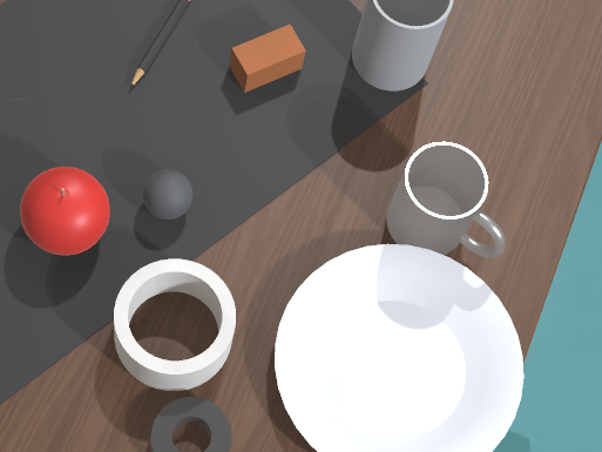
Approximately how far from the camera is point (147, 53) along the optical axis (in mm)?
1254

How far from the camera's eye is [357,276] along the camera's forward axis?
118.8cm

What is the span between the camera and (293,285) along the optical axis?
119.4 cm

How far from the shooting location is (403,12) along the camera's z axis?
50.34 inches

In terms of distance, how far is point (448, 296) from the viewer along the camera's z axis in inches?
47.01

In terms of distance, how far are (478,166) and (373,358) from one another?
0.184 metres

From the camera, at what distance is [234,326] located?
3.678 ft

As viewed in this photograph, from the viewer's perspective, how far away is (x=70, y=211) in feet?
3.687

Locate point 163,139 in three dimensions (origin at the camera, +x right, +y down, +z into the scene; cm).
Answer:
(-12.2, -7.7, 123.1)

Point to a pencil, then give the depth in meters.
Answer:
(163, 34), 1.262 meters

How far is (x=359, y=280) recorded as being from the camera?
118.9 cm

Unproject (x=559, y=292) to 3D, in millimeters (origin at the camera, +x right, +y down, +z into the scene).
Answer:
(374, 97, 2010)

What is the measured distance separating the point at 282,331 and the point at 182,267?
0.099 metres

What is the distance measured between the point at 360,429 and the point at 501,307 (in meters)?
0.161
